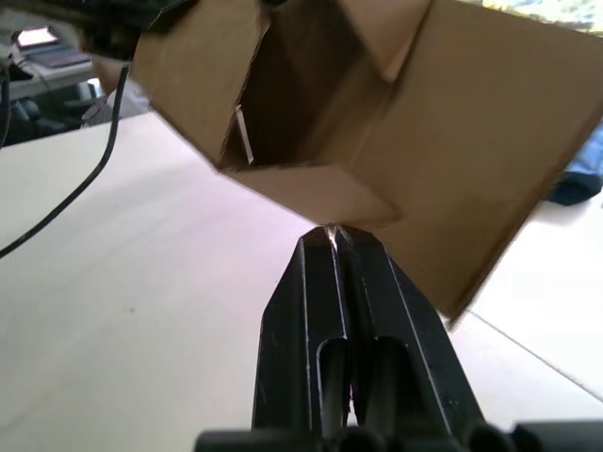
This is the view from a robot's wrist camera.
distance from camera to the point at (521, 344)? ~268 millimeters
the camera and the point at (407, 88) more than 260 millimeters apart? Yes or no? No
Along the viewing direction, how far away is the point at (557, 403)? ~232 millimeters
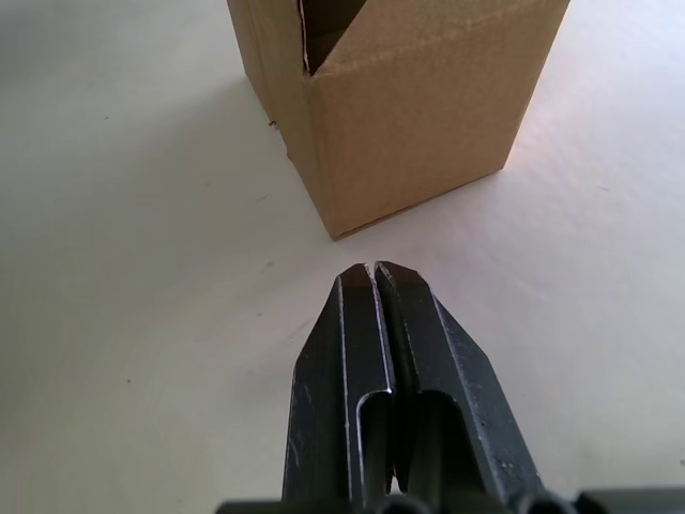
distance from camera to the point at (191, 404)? ~115 millimeters
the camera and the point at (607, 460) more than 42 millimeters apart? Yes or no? Yes
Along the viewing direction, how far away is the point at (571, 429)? ~99 millimeters
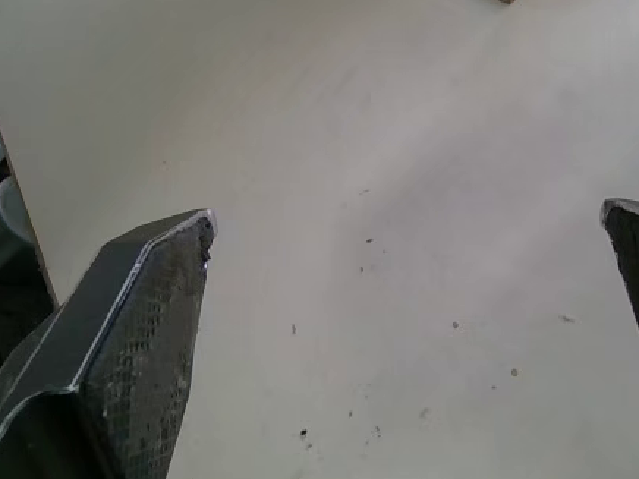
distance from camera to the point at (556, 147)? ~136 millimeters
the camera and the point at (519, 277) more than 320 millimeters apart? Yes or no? No
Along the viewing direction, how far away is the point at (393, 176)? ~156 millimeters
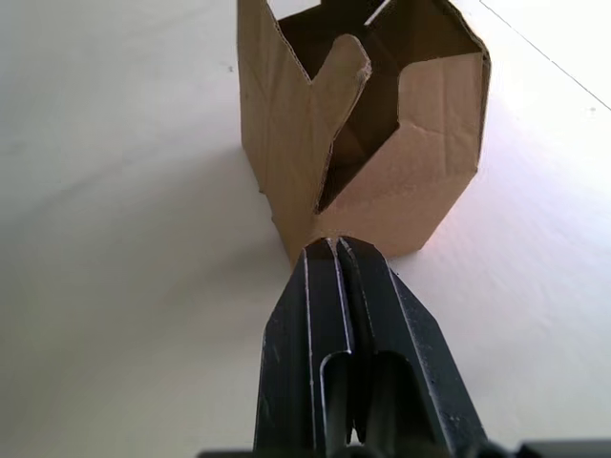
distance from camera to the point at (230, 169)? ~210 millimeters
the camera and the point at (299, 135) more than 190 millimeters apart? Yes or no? No
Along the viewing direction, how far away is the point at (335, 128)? ~110 millimeters
